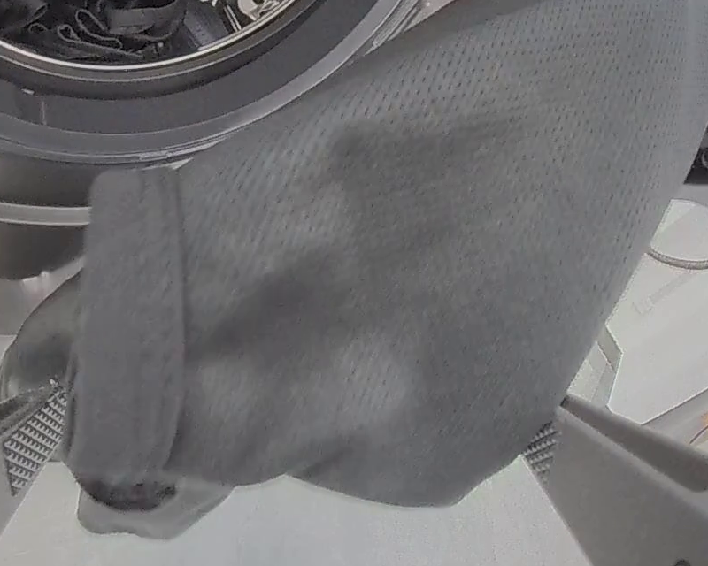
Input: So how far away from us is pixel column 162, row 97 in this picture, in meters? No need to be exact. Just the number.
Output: 0.29
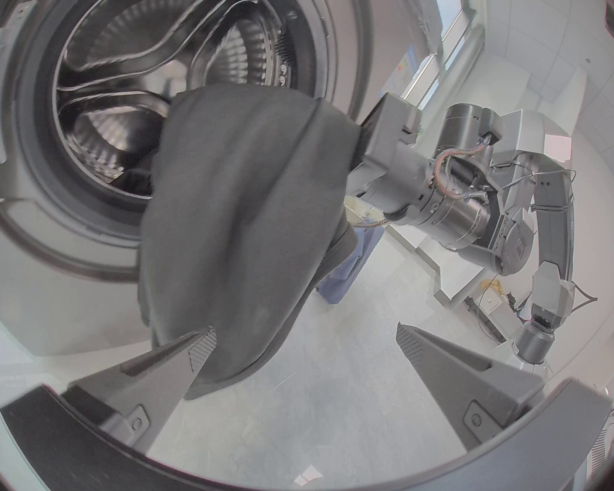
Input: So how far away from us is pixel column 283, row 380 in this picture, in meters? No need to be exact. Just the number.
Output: 0.44
